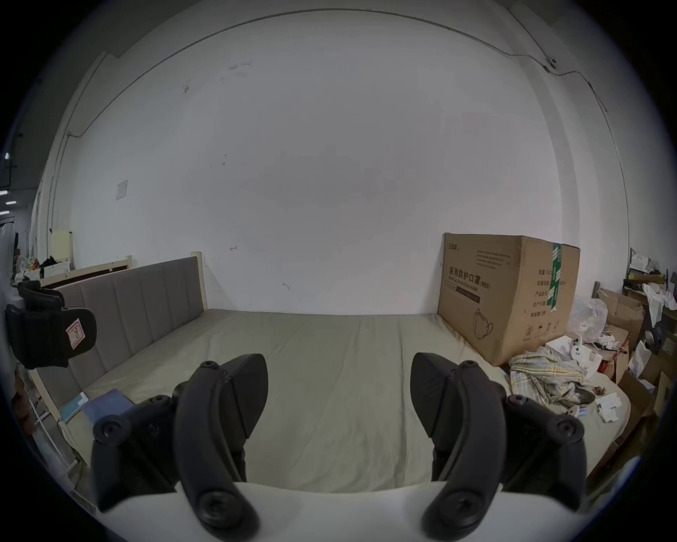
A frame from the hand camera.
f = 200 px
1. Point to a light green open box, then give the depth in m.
I don't see the light green open box anywhere in the frame.
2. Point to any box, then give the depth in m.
(505, 292), 0.56m
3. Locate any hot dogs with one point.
No hot dogs in view, so I can't say.
